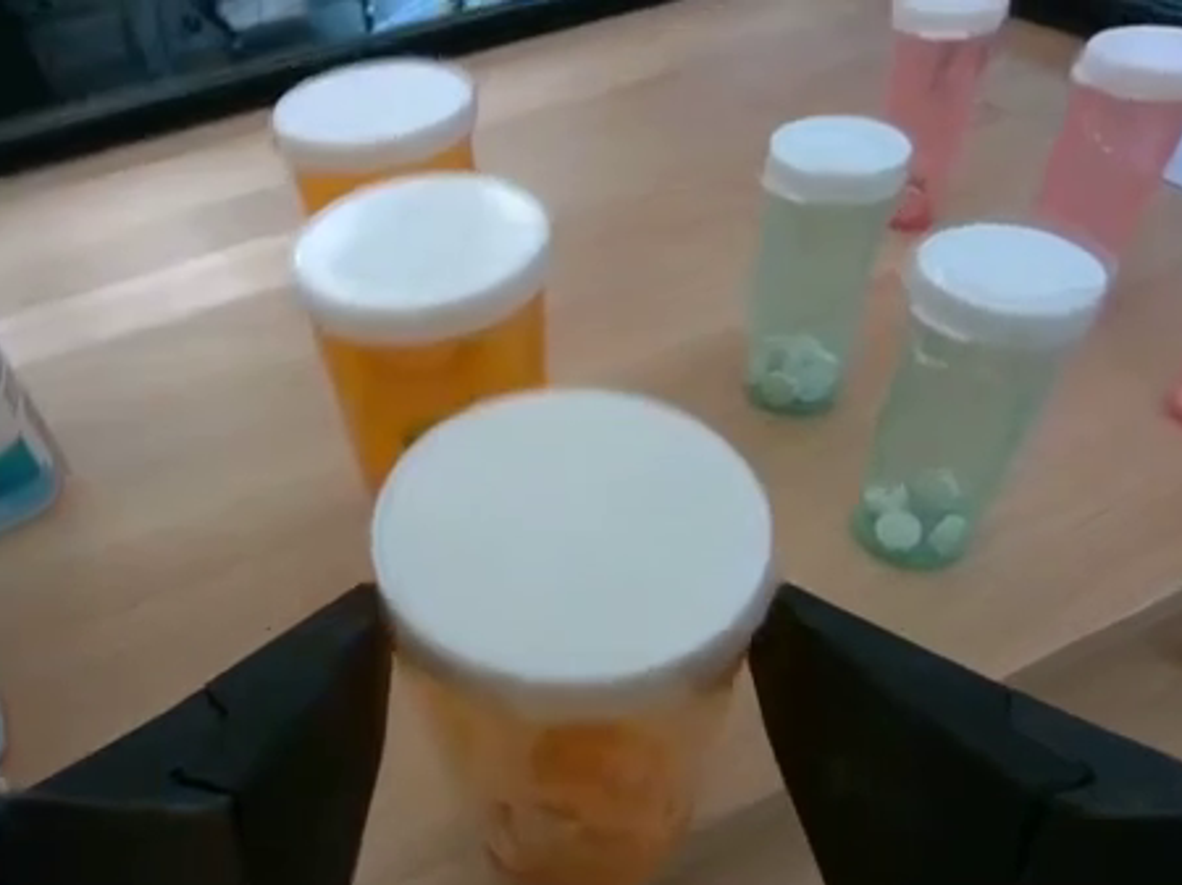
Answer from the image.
Which is nearest the camera out of the white cap at pixel (571, 529) and the small teal bottle at pixel (839, 156)? Reply in plain English.
The white cap.
What's the physical length of the small teal bottle at pixel (839, 156)? [meters] Reply in plain English.
It's about 0.065m long.
Would you say the white cap at pixel (571, 529) is wider than 0.1m? Yes or no?
no
Give me the width of the small teal bottle at pixel (839, 156), please. [meters] Reply in plain English.
0.022m wide.
what depth is the orange bottle at pixel (371, 122) at
[meters] Reply in plain English.
Approximately 0.179m.
Please estimate how far the small teal bottle at pixel (839, 156) lies from the white cap at pixel (571, 529). [meters] Reply in plain English.
They're about 0.107m apart.
